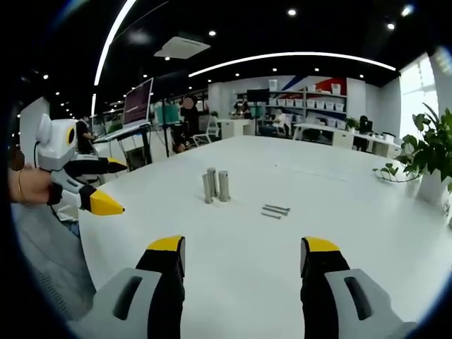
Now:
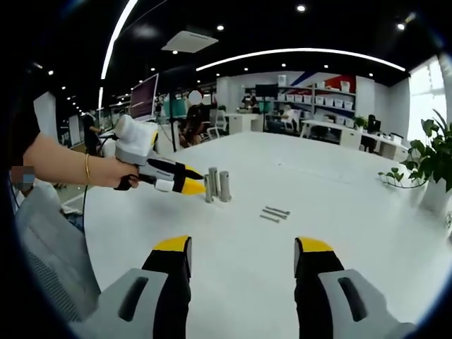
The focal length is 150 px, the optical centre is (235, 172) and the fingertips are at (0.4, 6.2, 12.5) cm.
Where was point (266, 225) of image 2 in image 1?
[267, 222]
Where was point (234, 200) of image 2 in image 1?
[233, 199]
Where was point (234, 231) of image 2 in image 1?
[235, 229]
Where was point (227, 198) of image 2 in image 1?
[226, 198]
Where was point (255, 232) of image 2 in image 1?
[257, 229]
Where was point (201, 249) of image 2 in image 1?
[196, 249]
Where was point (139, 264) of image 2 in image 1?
[134, 264]
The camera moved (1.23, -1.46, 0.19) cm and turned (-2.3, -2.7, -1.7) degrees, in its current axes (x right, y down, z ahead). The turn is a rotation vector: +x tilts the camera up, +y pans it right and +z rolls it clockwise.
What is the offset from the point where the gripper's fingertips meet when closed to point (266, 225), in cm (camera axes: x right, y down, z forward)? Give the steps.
Same point in image 1: (267, 222)
Lens distortion: small
With the camera's turn undone = (267, 222) rotated by (2.3, 2.7, 1.7) degrees = (273, 217)
Shift in y = 217 - 225 = -8 px, too small to triangulate
Depth ≈ 25.1 cm
Right of the camera ≈ 5.5 cm
Down from the camera ≈ 9.4 cm
Offset = (right, down, depth) - fingertips = (5.5, 9.4, 25.1) - (0.4, 6.2, 12.5) = (5.1, 3.2, 12.6) cm
Is that point where the fingertips would close? no
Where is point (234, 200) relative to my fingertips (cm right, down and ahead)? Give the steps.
Same point in image 1: (233, 199)
Lens distortion: small
With the camera's turn undone = (233, 199) rotated by (2.3, 2.7, 1.7) degrees = (239, 193)
Shift in y = 193 - 200 = -7 px, too small to triangulate
Depth ≈ 32.7 cm
Right of the camera = (x - centre x) * depth / focal length = (234 - 235) * 32.7 / 150 = -0.2 cm
Down from the camera = (y - centre y) * depth / focal length = (200 - 172) * 32.7 / 150 = 6.1 cm
Offset = (right, down, depth) - fingertips = (-0.2, 6.1, 32.7) - (0.4, 6.2, 12.5) = (-0.6, -0.1, 20.2) cm
Is that point where the fingertips would close? no
